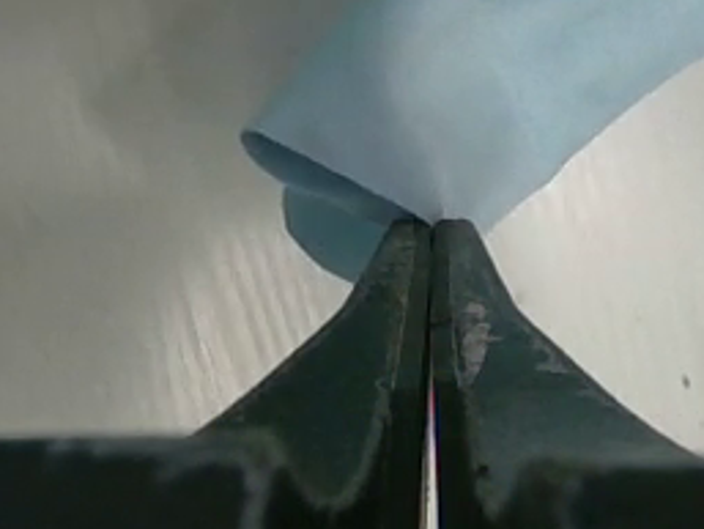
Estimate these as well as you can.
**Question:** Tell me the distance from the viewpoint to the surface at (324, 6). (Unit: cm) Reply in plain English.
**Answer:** The camera sees the surface at (324, 6) at a depth of 19.3 centimeters.

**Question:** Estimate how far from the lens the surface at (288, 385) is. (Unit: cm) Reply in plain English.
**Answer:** Seen from the camera, the surface at (288, 385) lies at a depth of 9.2 centimeters.

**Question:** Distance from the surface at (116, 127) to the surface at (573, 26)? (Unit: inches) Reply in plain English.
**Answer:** Measured in 3D, the distance from the surface at (573, 26) to the surface at (116, 127) is 3.0 inches.

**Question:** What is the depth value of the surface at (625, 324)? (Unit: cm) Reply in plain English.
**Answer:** The camera is separated from the surface at (625, 324) by 23.1 centimeters.

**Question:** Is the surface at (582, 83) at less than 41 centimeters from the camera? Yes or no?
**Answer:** Yes.

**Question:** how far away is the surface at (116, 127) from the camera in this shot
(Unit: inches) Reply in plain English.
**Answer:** The depth of the surface at (116, 127) is 7.1 inches.

